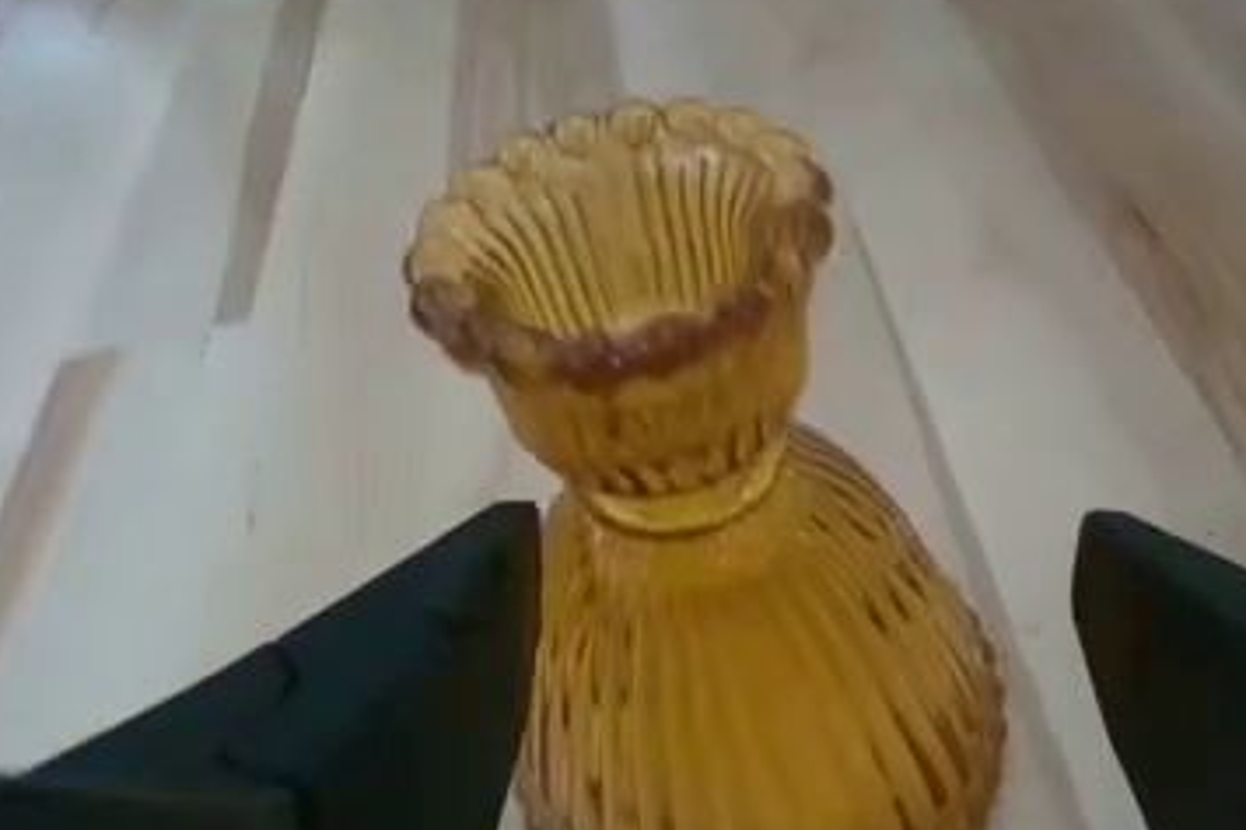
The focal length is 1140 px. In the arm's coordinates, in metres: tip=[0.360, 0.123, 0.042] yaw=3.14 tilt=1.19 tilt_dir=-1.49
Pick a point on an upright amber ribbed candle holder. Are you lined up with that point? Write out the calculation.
Upright amber ribbed candle holder: pixel (698, 565)
Going straight down, the gripper lands at: (846, 694)
Error right in the picture ≈ -0.014 m
Error up in the picture ≈ 0.008 m
Picture right, in the arm's axes = (cos(yaw), sin(yaw)) = (cos(3.14), sin(3.14)) = (-1.000, 0.002)
Picture up, in the arm's axes = (-sin(yaw), cos(yaw)) = (-0.002, -1.000)
Move = error right × picture right + error up × picture up = -0.014 × (-1.000, 0.002) + 0.008 × (-0.002, -1.000) = (0.014, -0.008) m
Goal = tip + move = (0.360, 0.123) + (0.014, -0.008) = (0.374, 0.115) m
Distance to move = √(0.014² + (-0.008)²) = 0.016 m
Lined up (within 0.02 m)? 0.016 < 0.02, so yes
